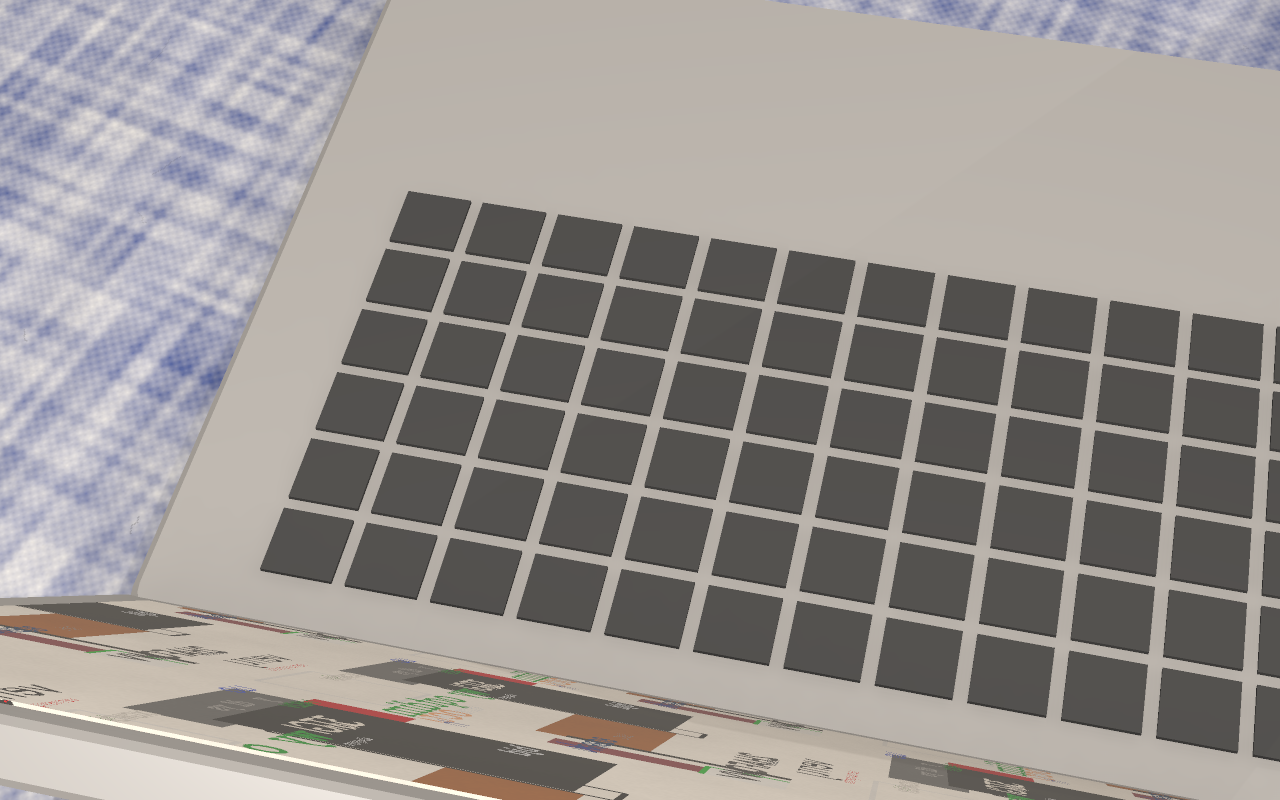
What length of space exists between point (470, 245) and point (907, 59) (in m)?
0.126

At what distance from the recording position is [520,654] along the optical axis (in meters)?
0.424

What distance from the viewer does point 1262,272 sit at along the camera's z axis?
1.573 feet

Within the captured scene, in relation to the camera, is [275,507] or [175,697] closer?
[175,697]

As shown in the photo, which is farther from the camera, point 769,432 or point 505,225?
point 505,225

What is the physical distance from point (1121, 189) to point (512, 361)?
0.155 metres

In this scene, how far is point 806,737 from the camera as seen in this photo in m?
0.379

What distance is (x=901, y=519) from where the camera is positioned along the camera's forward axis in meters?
0.441

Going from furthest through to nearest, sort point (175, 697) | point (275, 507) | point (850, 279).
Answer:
point (850, 279)
point (275, 507)
point (175, 697)

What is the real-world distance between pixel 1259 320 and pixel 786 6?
0.150 meters

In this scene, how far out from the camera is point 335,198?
50.1 cm

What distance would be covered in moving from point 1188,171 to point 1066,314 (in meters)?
0.057

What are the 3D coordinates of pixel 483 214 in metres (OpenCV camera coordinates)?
(-0.038, -0.045, 0.495)

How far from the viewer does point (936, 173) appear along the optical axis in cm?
50.1

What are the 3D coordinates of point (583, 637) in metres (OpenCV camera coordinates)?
(-0.012, 0.050, 0.426)

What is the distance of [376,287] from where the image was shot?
48.2 cm

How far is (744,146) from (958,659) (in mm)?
152

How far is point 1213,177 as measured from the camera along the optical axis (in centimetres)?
49.8

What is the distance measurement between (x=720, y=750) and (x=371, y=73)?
25.6cm

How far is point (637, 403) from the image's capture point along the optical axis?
1.509 feet

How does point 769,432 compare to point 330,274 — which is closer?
point 769,432

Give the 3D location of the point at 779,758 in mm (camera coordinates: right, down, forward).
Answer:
(23, 59, 333)

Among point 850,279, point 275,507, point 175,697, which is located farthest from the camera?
point 850,279
